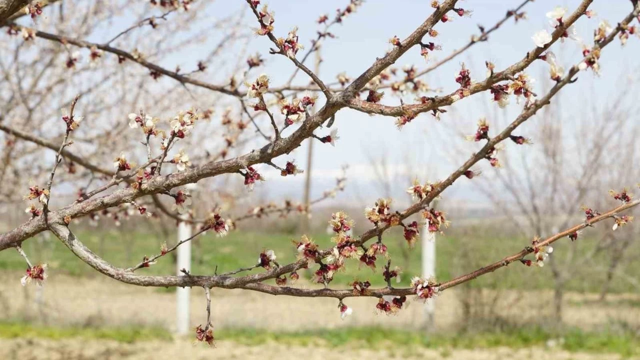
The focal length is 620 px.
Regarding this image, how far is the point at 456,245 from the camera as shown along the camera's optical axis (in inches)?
286

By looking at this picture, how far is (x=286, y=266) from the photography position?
1.64m

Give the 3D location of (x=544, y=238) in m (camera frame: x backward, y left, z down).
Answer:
(-7.36, -2.65, 0.69)

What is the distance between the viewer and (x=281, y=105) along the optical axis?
1654 millimetres

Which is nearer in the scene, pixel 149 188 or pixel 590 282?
pixel 149 188

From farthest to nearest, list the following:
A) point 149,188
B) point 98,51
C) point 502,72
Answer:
point 98,51, point 149,188, point 502,72

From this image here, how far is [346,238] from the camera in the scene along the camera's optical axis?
154 centimetres

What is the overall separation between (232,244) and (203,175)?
15.5 metres

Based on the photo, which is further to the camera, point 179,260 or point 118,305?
point 118,305

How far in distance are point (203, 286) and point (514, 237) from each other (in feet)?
23.0

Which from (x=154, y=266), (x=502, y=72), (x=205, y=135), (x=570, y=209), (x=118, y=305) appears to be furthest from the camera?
(x=154, y=266)

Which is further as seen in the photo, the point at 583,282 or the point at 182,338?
the point at 583,282

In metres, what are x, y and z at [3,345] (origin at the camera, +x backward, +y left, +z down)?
(-5.57, 2.82, 1.48)

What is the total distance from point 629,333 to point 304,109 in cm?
635

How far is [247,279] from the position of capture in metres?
1.68

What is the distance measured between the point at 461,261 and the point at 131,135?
3.86m

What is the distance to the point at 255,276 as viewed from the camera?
5.52ft

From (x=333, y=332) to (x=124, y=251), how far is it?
1090 centimetres

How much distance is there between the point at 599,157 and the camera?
24.6 feet

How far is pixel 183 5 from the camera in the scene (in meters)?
3.41

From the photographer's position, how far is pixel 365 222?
57.9 feet

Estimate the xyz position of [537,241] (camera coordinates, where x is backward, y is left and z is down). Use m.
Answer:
(-1.65, -0.58, 0.16)

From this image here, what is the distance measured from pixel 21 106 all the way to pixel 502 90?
278 inches
